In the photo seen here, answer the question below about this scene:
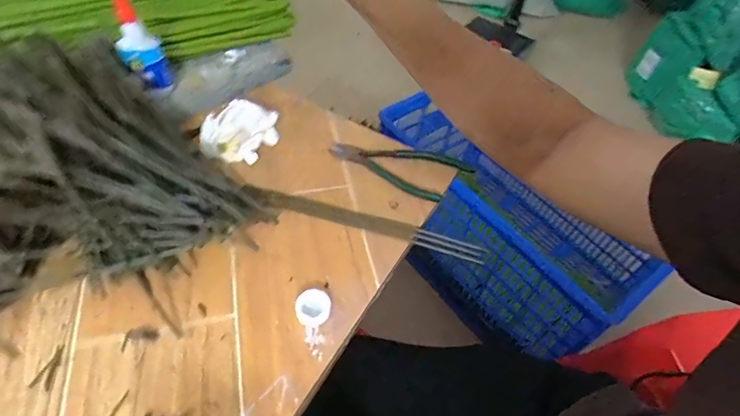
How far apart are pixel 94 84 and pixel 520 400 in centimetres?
54.5

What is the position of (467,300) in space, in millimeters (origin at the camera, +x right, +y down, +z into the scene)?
(232, 221, 1056)

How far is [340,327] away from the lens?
1.403 ft

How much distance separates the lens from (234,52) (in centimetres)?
64.0

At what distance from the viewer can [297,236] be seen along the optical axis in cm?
49.1

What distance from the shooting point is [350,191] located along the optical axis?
53.9 centimetres

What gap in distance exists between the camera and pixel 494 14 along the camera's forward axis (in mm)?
2090

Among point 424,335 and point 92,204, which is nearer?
point 92,204

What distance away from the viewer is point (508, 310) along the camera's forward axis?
97.8 centimetres

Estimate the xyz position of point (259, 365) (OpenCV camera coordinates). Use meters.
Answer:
(-0.099, 0.142, 0.398)

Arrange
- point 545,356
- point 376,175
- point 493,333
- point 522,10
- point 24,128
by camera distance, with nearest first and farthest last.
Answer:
point 24,128 < point 376,175 < point 545,356 < point 493,333 < point 522,10

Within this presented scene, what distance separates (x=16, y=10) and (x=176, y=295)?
449 millimetres

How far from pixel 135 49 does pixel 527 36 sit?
190.1 centimetres

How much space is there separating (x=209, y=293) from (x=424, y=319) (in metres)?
0.83

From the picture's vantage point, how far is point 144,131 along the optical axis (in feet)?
1.56

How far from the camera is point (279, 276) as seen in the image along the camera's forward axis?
45.7cm

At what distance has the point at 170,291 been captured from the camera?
42.5 centimetres

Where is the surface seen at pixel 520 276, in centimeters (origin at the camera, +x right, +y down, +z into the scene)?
(30.3, 13.8, 89.7)

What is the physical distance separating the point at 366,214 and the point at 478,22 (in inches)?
78.65

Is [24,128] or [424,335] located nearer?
[24,128]

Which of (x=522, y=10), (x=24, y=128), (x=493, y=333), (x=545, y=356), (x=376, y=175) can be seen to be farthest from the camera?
(x=522, y=10)

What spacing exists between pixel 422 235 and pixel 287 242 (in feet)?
0.49

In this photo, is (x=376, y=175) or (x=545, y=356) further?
(x=545, y=356)
